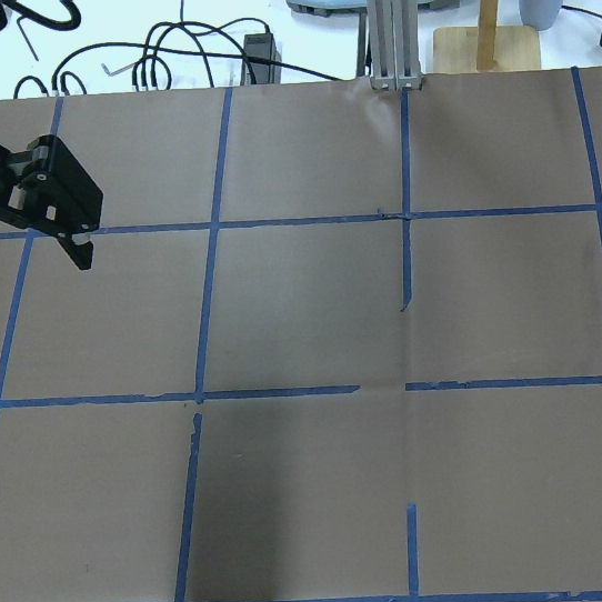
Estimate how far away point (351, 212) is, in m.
0.990
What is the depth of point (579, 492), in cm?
82.4
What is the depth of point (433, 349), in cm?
90.2
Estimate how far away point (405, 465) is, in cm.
84.4
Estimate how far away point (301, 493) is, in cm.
83.7
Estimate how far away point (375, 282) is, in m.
0.946
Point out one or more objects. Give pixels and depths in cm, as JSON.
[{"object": "aluminium frame post", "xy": [393, 24], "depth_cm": 97.2}, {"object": "wooden mug tree stand", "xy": [487, 46], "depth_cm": 114.1}]
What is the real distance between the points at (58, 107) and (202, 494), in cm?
62.9
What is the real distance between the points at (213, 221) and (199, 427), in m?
0.284
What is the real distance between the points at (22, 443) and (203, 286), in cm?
27.7
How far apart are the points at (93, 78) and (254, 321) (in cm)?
57.8
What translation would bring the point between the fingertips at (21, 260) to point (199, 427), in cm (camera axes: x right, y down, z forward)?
3.9, 12.8, 33.7
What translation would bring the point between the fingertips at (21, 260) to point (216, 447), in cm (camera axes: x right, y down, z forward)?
6.0, 15.0, 32.8
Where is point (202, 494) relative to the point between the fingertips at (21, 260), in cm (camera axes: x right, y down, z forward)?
5.1, 20.0, 30.6
